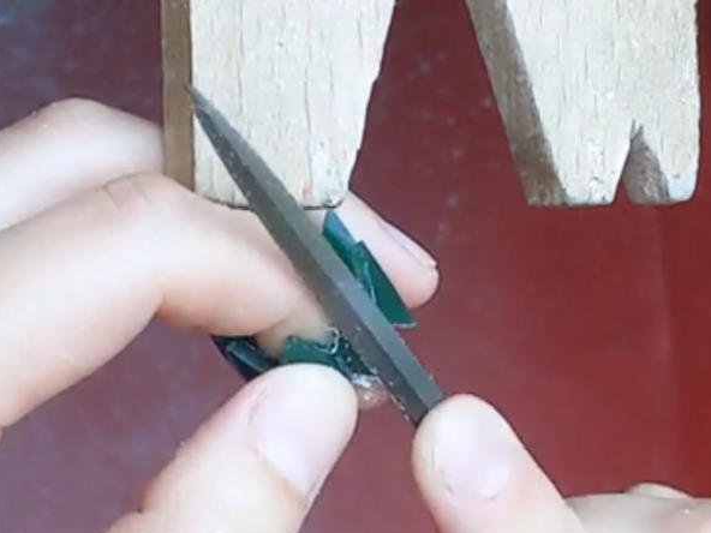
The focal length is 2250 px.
1. Please report the distance between the lens and the metal tool. In cm, please. Leave out the unit.
35
